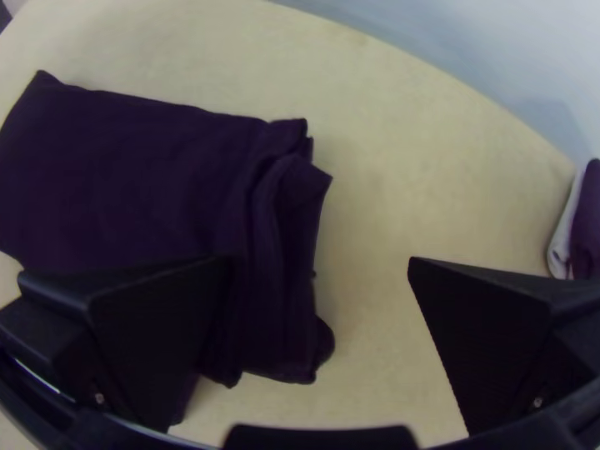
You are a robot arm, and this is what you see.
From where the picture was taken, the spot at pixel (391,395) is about 18 centimetres away.
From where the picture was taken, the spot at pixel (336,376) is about 18 centimetres away.
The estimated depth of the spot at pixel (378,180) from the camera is 21 centimetres.
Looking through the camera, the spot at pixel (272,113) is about 21 centimetres away.
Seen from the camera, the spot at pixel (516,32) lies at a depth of 24 centimetres.
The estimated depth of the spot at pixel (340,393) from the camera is 18 centimetres.
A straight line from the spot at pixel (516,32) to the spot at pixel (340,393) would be 46 centimetres long.
